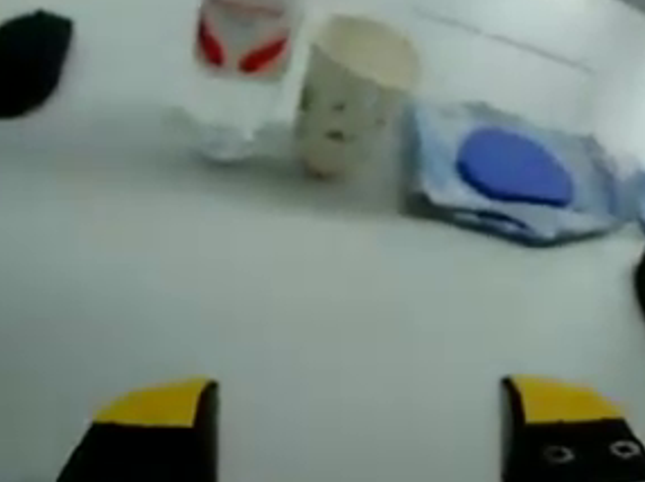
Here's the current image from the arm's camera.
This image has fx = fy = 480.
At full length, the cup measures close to 95mm.
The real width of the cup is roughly 54mm.
